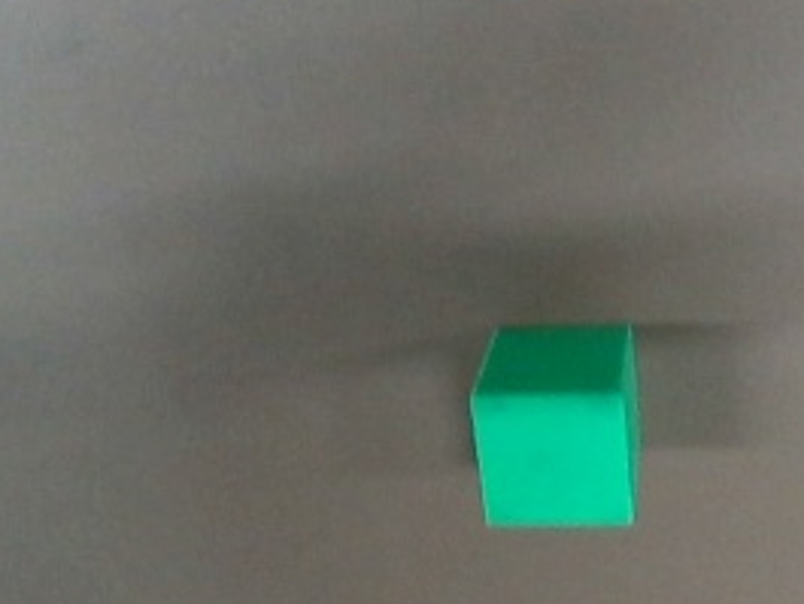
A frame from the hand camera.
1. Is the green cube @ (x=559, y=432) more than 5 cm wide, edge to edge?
No.
